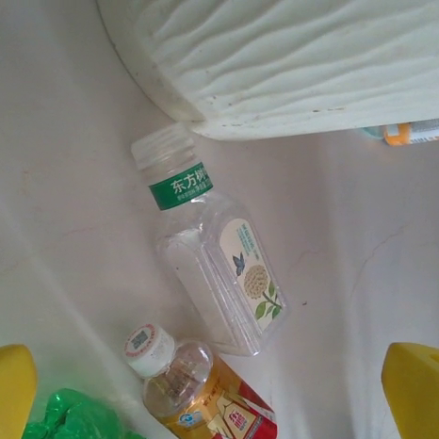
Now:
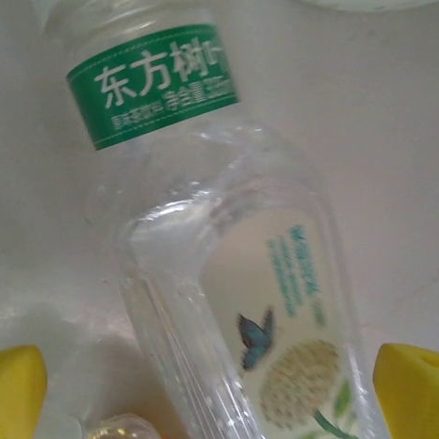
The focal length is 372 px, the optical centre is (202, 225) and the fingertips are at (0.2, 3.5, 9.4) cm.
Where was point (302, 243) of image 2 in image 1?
[246, 229]
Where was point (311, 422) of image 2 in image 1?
[262, 297]
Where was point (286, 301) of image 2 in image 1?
[245, 250]
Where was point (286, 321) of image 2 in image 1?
[247, 257]
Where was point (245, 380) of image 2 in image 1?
[238, 279]
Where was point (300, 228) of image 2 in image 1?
[245, 224]
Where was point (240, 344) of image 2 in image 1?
[234, 266]
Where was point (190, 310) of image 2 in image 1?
[217, 255]
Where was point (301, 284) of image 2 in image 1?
[249, 244]
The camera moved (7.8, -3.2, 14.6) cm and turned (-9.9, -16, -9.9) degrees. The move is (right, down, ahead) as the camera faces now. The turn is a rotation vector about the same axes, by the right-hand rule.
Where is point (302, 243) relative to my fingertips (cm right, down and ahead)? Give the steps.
In image 1: (246, 229)
Lens distortion: small
With the camera's turn undone = (246, 229) rotated by (9.9, 16, 9.9) degrees = (363, 180)
Shift in y = 180 - 243 = -63 px
Pixels from centre = 180 - 225 = -45 px
Depth = (focal length × move down - pixels from centre × move ahead) / shift = (372 × (-3.2) - (-45) × 14.6) / (-63) = (-1190.4 - (-657)) / (-63) = -533.4 / (-63) = 8.5 cm
Right of the camera = (x - centre x) × depth / focal length = (302 - 202) × 8.5 / 372 = 2.3 cm
Down from the camera = (y - centre y) × depth / focal length = (243 - 225) × 8.5 / 372 = 0.4 cm
From the fingertips = (right, down, depth) - fingertips = (2.3, 0.4, 8.5) - (0.2, 3.5, 9.4) = (2.1, -3.1, -0.9) cm
Between the fingers? no
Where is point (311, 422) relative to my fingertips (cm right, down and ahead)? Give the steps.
In image 1: (262, 297)
Lens distortion: small
With the camera's turn undone = (262, 297) rotated by (9.9, 16, 9.9) degrees = (365, 254)
Shift in y = 254 - 422 = -168 px
Pixels from centre = 254 - 225 = 29 px
Depth = (focal length × move down - pixels from centre × move ahead) / shift = (372 × (-3.2) - 29 × 14.6) / (-168) = (-1190.4 - 423.4) / (-168) = -1613.8 / (-168) = 9.6 cm
Right of the camera = (x - centre x) × depth / focal length = (311 - 202) × 9.6 / 372 = 2.8 cm
Down from the camera = (y - centre y) × depth / focal length = (422 - 225) × 9.6 / 372 = 5.1 cm
From the fingertips = (right, down, depth) - fingertips = (2.8, 5.1, 9.6) - (0.2, 3.5, 9.4) = (2.6, 1.6, 0.2) cm
Between the fingers? maybe
